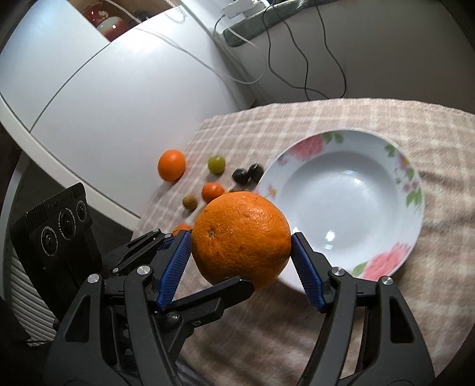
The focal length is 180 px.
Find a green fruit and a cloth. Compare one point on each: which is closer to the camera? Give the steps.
Green fruit: at (216, 162), depth ≈ 31.5 cm
Cloth: at (263, 341), depth ≈ 13.0 cm
Depths: 13.0 < 31.5
Closer: cloth
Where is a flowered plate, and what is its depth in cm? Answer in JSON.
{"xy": [345, 188], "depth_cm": 17.1}
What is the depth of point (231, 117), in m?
0.427
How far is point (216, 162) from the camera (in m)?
0.315
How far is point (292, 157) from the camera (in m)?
0.209
